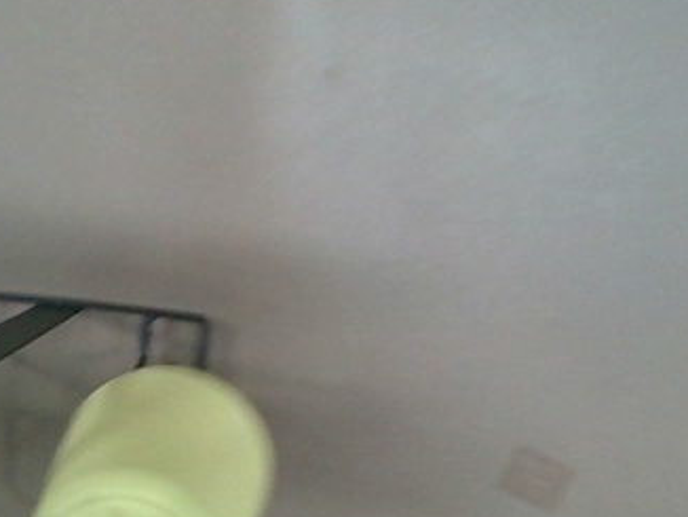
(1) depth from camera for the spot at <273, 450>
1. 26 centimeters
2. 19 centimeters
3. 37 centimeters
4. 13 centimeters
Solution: 3.
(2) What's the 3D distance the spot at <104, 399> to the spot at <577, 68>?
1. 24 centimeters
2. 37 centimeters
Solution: 1.
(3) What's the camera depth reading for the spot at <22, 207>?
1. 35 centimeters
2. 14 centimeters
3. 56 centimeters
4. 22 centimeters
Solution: 1.
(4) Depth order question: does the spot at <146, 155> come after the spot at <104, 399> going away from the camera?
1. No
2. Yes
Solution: 2.
